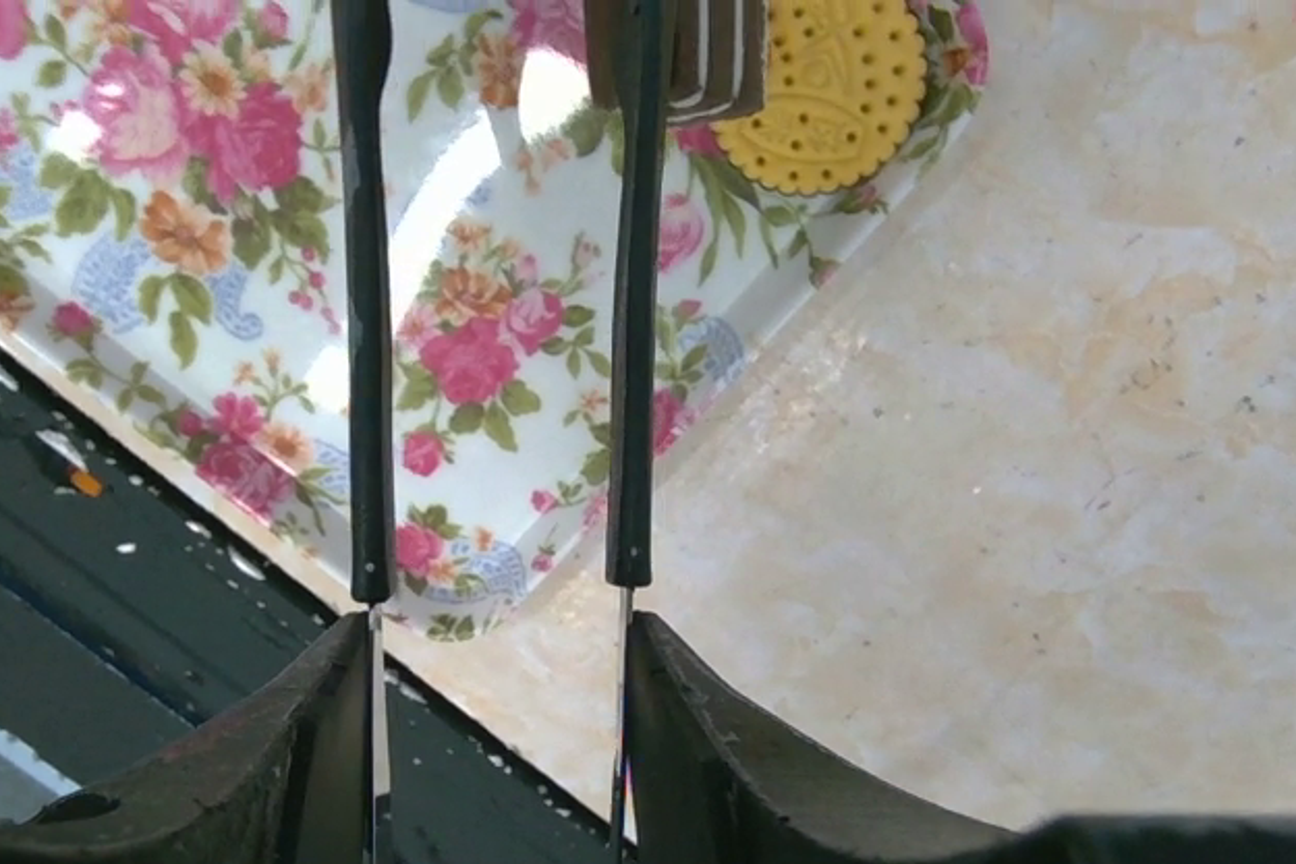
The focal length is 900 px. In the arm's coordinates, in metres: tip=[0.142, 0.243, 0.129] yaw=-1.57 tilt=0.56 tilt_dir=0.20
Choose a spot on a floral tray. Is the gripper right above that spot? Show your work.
Floral tray: pixel (73, 146)
Going straight down, the gripper lands at: (561, 450)
Offset right in the picture ≈ -0.132 m
Offset up in the picture ≈ 0.081 m
Picture right, in the arm's axes = (cos(yaw), sin(yaw)) = (cos(-1.57), sin(-1.57)) = (0.001, -1.000)
Picture up, in the arm's axes = (-sin(yaw), cos(yaw)) = (1.000, 0.001)
Move = offset right × picture right + offset up × picture up = -0.132 × (0.001, -1.000) + 0.081 × (1.000, 0.001) = (0.081, 0.132) m
Goal = tip + move = (0.142, 0.243) + (0.081, 0.132) = (0.223, 0.375) m
Distance to move = √(0.081² + 0.132²) = 0.155 m
Lined up (within 0.02 m)? 0.155 ≥ 0.02, so no
